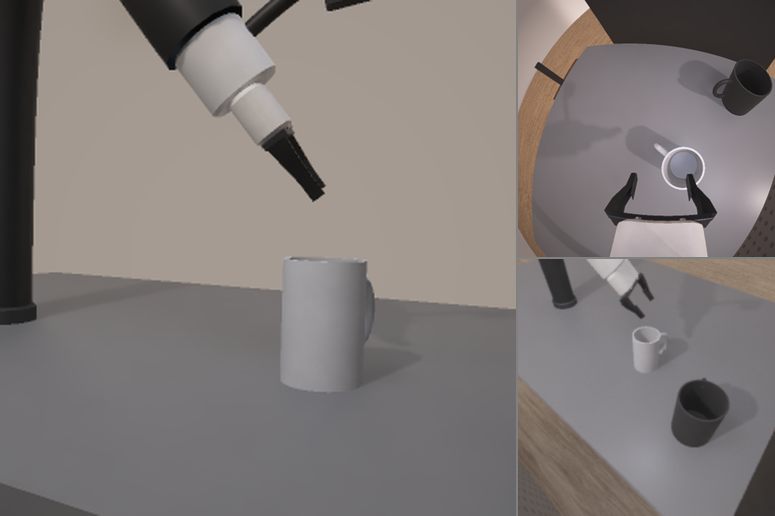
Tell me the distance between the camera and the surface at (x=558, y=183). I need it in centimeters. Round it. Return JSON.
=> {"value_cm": 38}
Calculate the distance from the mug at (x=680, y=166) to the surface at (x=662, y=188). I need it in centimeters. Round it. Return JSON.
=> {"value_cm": 7}
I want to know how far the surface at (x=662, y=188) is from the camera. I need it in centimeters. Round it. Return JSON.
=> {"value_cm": 28}
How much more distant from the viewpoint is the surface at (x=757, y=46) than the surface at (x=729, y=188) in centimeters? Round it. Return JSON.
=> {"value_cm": 6}
